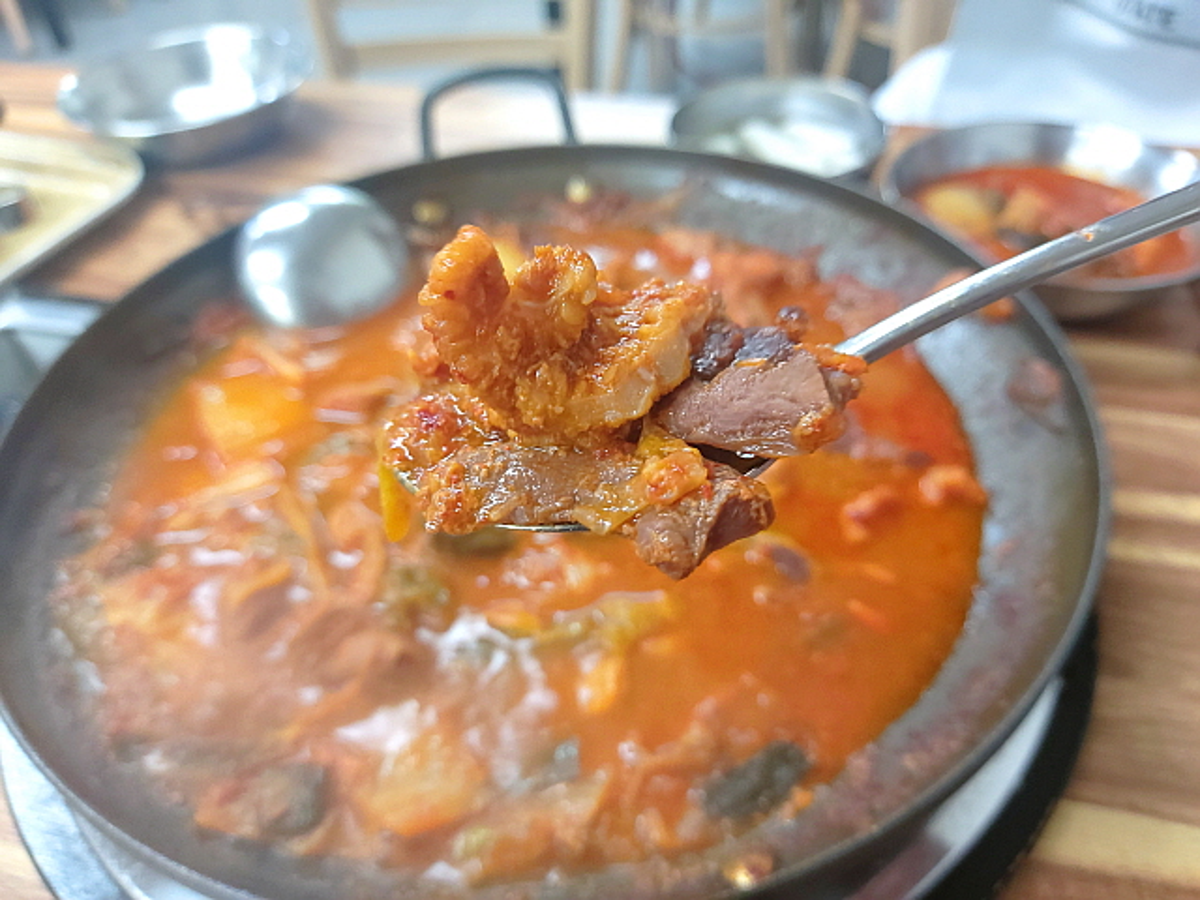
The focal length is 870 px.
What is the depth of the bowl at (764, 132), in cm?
46.2
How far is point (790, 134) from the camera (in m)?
0.439
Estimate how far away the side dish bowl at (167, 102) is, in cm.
55.4
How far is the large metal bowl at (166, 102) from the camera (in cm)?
55.4
